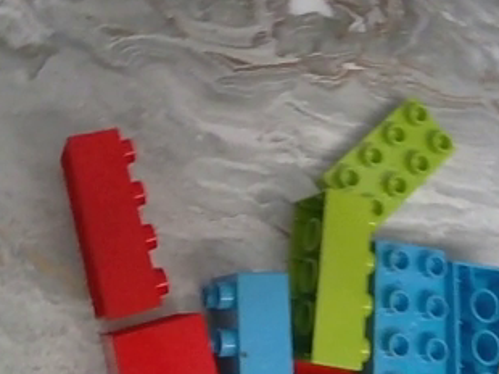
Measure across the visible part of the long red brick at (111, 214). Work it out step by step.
Actual span ≈ 6.3 cm
Edges: (92, 132), (134, 313)
Span in the image = √((134 − 92)² + (313 − 132)²) = 186 px
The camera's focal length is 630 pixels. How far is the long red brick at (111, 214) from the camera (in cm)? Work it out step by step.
Distance = focal length × actual span ÷ span in the image = 630 × 6.3 ÷ 186 = 21.3 cm
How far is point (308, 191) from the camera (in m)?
0.272
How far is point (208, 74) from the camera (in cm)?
27.7
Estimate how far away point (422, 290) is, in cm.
25.1
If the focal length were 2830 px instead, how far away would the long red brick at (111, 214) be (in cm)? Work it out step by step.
Distance = focal length × actual span ÷ span in the image = 2830 × 6.3 ÷ 186 = 95.9 cm
